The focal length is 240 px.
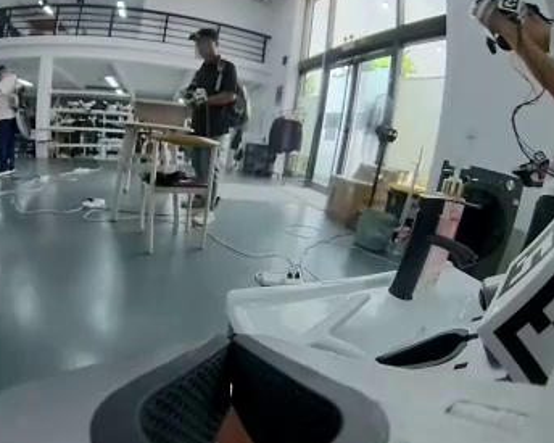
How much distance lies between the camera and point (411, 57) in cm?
279.1

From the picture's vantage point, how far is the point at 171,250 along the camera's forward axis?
138.3cm

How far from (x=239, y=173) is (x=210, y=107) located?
12.252 ft

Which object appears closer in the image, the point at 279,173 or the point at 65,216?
the point at 65,216

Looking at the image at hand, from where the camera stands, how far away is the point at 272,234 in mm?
2009

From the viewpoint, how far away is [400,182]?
113.25 inches

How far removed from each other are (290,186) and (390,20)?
3.247 metres

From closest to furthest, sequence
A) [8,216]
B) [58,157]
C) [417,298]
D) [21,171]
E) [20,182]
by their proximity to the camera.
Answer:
[417,298] → [8,216] → [20,182] → [21,171] → [58,157]

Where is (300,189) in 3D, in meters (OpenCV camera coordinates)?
(0.441, -0.597, 4.532)

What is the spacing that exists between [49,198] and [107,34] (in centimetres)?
462.6

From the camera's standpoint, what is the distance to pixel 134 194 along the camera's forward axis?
237.3cm

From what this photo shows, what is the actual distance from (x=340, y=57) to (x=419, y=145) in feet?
7.063

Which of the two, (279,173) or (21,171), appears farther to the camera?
(279,173)

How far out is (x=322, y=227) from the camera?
246.1cm

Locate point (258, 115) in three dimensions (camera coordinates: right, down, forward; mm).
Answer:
(-422, -2748, 5928)

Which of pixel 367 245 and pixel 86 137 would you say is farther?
pixel 86 137

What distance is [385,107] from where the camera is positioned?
319.1cm

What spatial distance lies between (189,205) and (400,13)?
3851 millimetres

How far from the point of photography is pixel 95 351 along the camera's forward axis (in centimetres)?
60.7

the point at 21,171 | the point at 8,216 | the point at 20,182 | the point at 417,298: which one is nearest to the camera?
the point at 417,298

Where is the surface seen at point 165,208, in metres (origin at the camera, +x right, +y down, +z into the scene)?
(-1.042, -0.117, 2.103)

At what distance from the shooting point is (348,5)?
3501mm

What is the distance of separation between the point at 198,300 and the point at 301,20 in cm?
595.1
